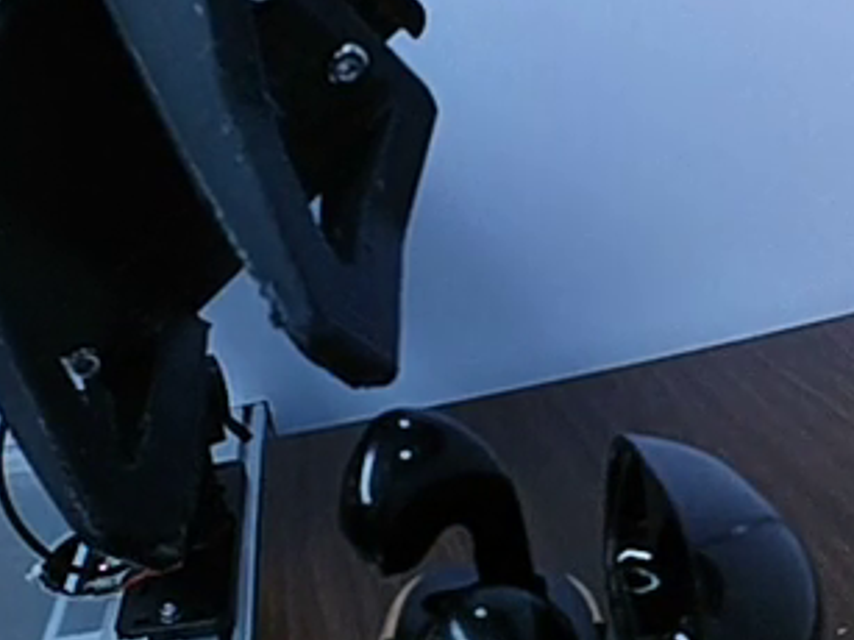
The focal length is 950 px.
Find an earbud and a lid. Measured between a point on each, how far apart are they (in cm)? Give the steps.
Earbud: at (421, 474), depth ~ 9.4 cm
Lid: at (710, 577), depth ~ 9.2 cm
Difference in the image plane ~ 3.2 cm
Depth difference = 9.4 - 9.2 = 0.2 cm
Total distance = sqrt(difference in the image plane**2 + depth difference**2) = sqrt(3.2**2 + 0.2**2) = 3.2 cm
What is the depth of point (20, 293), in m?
0.127
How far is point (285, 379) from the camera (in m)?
0.778
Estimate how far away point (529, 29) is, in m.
0.737
